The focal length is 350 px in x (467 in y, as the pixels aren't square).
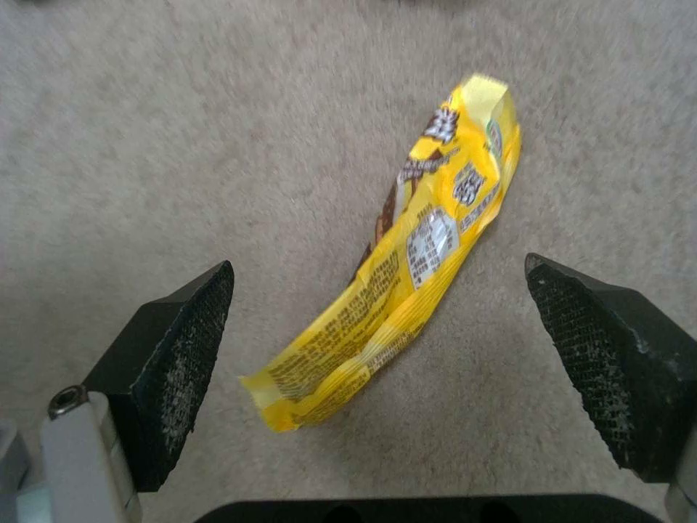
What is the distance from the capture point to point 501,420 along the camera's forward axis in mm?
176

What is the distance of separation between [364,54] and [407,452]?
0.567ft

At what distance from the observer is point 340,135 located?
21.1 centimetres

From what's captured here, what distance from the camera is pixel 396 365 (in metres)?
0.184

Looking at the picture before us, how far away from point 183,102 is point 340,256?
0.409ft

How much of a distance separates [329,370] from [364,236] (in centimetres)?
6.5

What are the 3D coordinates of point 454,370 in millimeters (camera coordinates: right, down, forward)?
(54, 43, 181)

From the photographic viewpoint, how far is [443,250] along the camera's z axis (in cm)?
16.7

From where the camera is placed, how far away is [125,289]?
199mm

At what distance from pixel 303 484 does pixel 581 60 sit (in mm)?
224

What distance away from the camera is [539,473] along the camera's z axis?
0.556 ft

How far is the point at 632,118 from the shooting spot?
18.3 centimetres

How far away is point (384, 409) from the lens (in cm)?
18.1

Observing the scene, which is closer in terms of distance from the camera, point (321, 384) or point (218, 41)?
point (321, 384)

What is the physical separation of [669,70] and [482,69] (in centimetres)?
9.3

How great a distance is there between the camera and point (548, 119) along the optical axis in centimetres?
19.1

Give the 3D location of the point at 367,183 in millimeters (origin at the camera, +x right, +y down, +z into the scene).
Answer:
(10, -33, 205)

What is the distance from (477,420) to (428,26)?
0.169 m

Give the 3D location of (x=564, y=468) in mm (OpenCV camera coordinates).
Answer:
(104, 76, 169)
